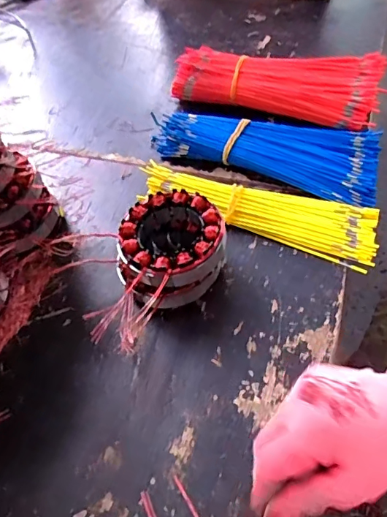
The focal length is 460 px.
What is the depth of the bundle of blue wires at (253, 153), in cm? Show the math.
Endpoints: (151, 145), (378, 166)
True span ≈ 25.0 cm
Span in the image = √((378 - 151)² + (166 - 145)²) = 228 px
Distance from the camera = focal length × true span / span in the image = 460 × 25.0 / 228 = 50.4 cm
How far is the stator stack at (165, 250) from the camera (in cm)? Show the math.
Endpoints: (171, 189), (171, 311)
True span ≈ 10.5 cm
Span in the image = 311 - 189 = 122 px
Distance from the camera = focal length × true span / span in the image = 460 × 10.5 / 122 = 39.6 cm
